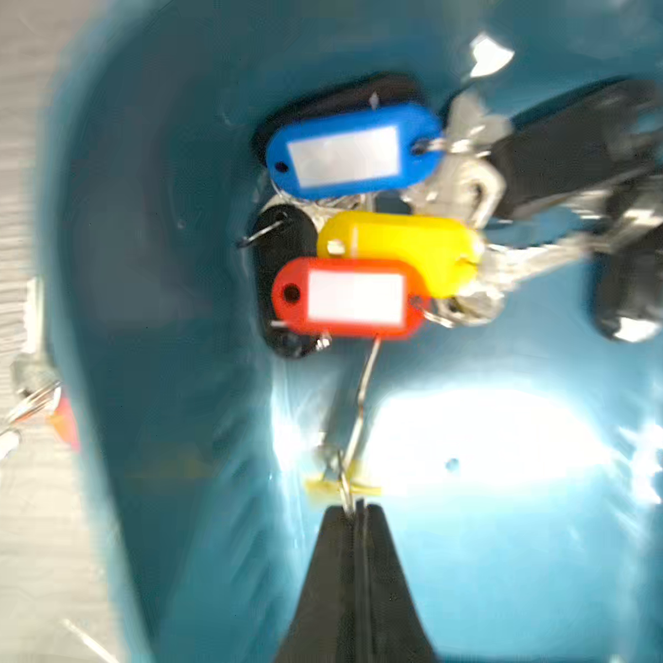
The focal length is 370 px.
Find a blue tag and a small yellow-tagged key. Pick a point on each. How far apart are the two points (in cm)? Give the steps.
Blue tag: at (342, 155), depth ≈ 9.7 cm
Small yellow-tagged key: at (433, 242), depth ≈ 9.6 cm
Offset across the image ≈ 3.2 cm
Depth offset = 9.7 - 9.6 = 0.1 cm
Straight-line distance = sqrt(offset across the image^2 + depth offset^2) = sqrt(3.2^2 + 0.1^2) = 3.2 cm
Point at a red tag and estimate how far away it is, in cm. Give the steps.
Location: (334, 295)
Opposite edges: (271, 293), (430, 301)
Size in the image = sqrt((430 - 271)^2 + (301 - 293)^2) = 159 px
Actual size ≈ 4.3 cm
Distance from the camera = focal length * actual size / size in the image = 370 * 4.3 / 159 = 10.0 cm
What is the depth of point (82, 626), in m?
0.18
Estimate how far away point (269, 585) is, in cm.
13.5
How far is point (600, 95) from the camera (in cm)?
9.1
